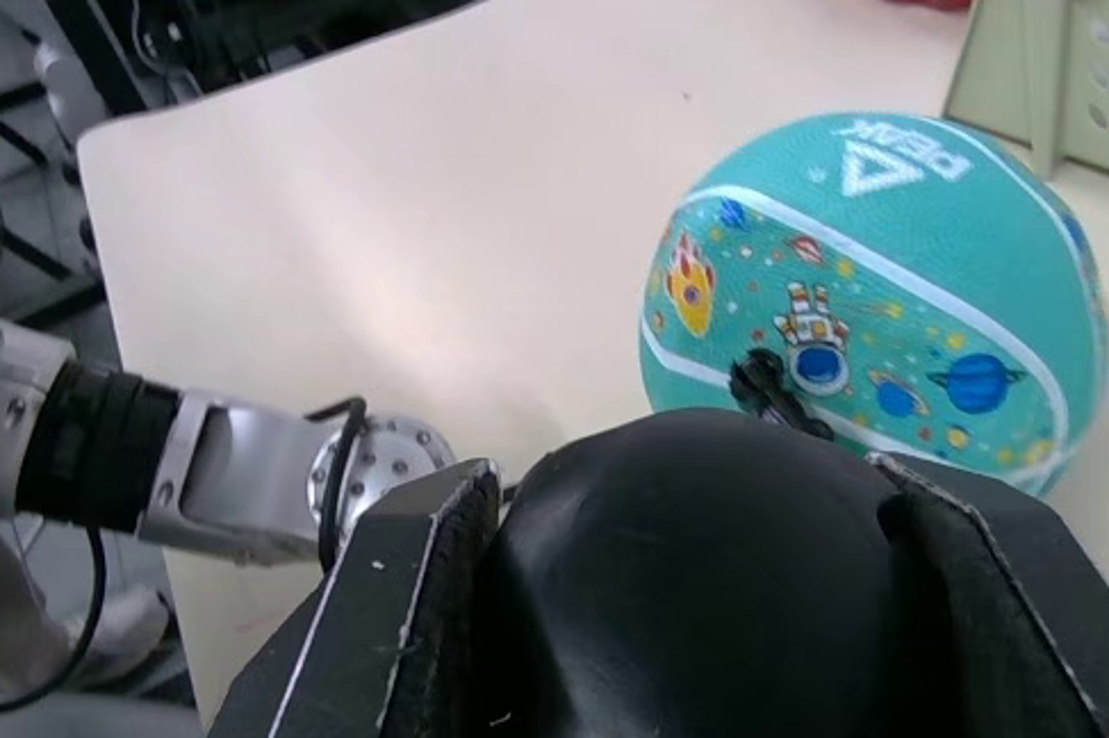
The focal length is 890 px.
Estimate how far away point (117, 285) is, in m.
0.565
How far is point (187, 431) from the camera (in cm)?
31.3
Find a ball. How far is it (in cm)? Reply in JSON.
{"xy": [893, 304], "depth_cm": 26.9}
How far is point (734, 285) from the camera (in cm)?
29.9
